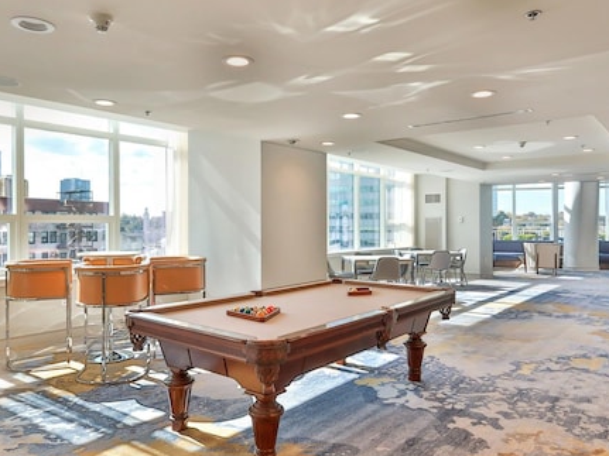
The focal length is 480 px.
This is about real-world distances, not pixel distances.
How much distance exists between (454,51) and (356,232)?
27.1ft

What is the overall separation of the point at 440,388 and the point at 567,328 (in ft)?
10.1

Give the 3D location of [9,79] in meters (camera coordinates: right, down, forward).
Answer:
(-2.26, -1.13, 3.75)

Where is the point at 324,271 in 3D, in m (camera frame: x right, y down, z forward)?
(0.31, 0.68, 7.52)

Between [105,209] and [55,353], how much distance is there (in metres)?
2.04

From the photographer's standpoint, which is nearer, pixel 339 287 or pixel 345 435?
pixel 345 435

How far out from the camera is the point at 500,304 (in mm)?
7676

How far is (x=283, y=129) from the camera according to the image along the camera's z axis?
5633 millimetres

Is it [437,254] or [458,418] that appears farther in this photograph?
[437,254]

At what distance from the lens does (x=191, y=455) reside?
2.67 m

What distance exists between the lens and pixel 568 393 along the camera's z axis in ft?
11.8

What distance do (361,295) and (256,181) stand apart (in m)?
3.01

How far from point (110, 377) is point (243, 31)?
2965 mm

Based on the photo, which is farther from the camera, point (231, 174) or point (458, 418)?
point (231, 174)

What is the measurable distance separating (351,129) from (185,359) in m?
3.56

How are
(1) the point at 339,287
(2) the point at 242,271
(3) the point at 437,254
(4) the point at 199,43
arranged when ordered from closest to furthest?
(4) the point at 199,43
(1) the point at 339,287
(2) the point at 242,271
(3) the point at 437,254

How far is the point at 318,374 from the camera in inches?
159

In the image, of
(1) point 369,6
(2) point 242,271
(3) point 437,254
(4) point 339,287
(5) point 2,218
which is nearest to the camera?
(1) point 369,6

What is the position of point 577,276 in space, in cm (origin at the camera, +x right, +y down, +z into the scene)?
(668, 118, 1174)

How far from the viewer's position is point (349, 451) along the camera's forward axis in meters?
2.69

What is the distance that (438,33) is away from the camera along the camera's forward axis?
284cm

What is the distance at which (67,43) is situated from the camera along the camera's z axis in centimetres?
303

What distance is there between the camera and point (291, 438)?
2.86m
